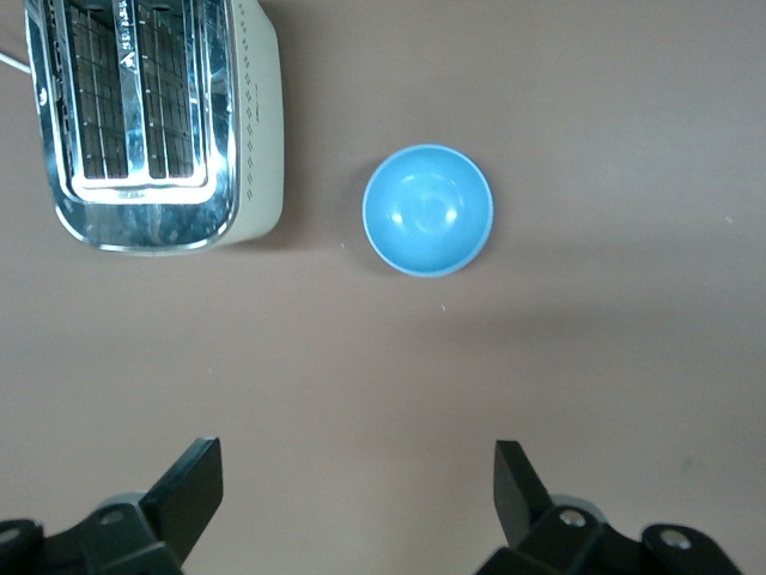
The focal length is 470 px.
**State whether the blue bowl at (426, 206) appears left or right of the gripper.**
My answer: right.

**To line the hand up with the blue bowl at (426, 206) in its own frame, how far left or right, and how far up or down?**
It's 5.4 cm to the right and 12.7 cm up in the gripper's frame.

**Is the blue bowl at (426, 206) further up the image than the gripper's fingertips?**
Yes.

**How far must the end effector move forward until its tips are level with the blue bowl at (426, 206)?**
37.0 cm along the approach axis.

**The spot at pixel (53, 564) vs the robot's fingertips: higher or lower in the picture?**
In the picture, the spot at pixel (53, 564) appears lower than the robot's fingertips.

